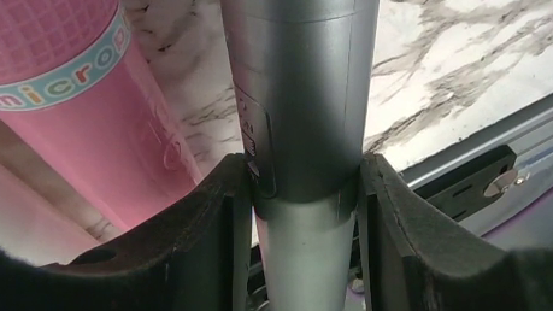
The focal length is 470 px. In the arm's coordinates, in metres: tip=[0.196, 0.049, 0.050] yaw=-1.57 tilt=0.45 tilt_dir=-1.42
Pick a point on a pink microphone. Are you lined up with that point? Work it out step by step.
Pink microphone: at (36, 40)
Going straight down, the gripper lands at: (308, 166)
Offset right in the picture ≈ -0.050 m
Offset up in the picture ≈ 0.071 m
Picture right, in the arm's axes = (cos(yaw), sin(yaw)) = (cos(-1.57), sin(-1.57)) = (0.001, -1.000)
Picture up, in the arm's axes = (-sin(yaw), cos(yaw)) = (1.000, 0.001)
Move = offset right · picture right + offset up · picture up = -0.050 · (0.001, -1.000) + 0.071 · (1.000, 0.001) = (0.071, 0.050) m
New position = tip + move = (0.196, 0.049) + (0.071, 0.050) = (0.267, 0.099) m
Distance to move = √(0.071² + 0.050²) = 0.087 m
Lined up (within 0.02 m)? 0.087 ≥ 0.02, so no
